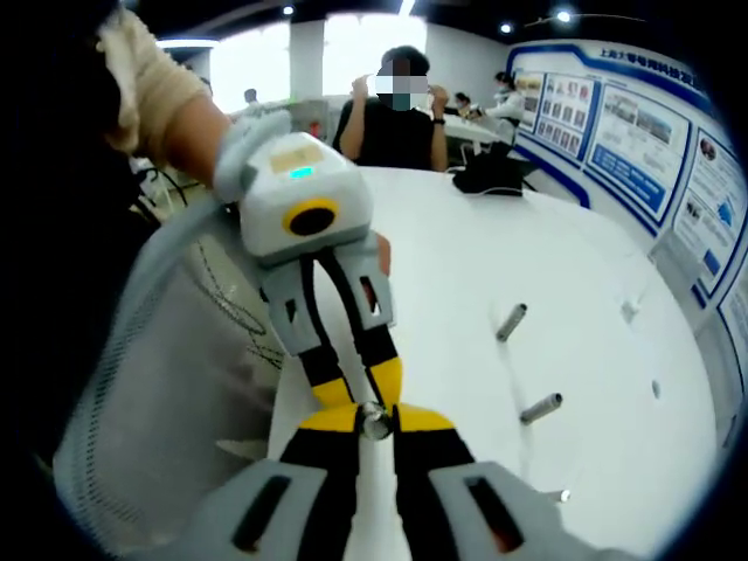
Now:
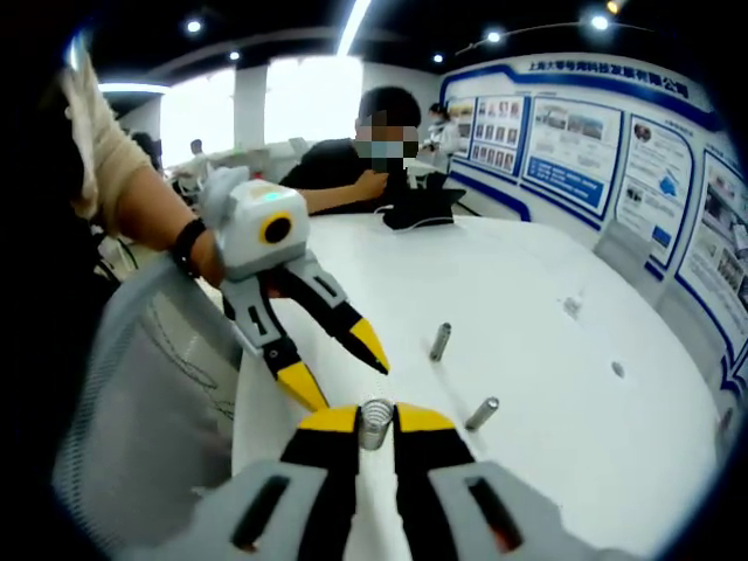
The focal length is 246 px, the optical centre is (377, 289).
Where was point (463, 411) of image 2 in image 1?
[521, 402]
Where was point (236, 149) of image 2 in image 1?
[292, 99]
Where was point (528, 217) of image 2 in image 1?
[588, 205]
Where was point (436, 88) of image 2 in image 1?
[503, 58]
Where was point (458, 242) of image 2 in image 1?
[528, 219]
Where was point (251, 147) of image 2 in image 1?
[308, 98]
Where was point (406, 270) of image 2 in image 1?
[476, 237]
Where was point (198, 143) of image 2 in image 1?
[252, 92]
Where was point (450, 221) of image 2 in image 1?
[519, 194]
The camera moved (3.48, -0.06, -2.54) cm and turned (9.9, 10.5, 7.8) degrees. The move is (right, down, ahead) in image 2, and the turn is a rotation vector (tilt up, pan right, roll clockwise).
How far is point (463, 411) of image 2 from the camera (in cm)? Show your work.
Same point in image 1: (521, 402)
Lens distortion: too large to triangulate
Depth ≈ 23.8 cm
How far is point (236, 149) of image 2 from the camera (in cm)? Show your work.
Same point in image 1: (292, 99)
Lens distortion: too large to triangulate
Depth ≈ 338.8 cm
